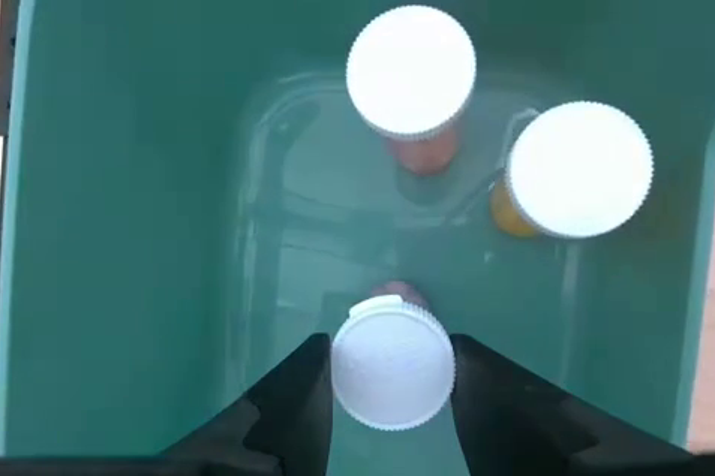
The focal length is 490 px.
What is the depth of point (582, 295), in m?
0.148
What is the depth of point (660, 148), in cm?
11.3
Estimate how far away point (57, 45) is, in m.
0.100
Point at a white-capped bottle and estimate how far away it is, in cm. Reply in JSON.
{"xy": [388, 364], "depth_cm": 9.8}
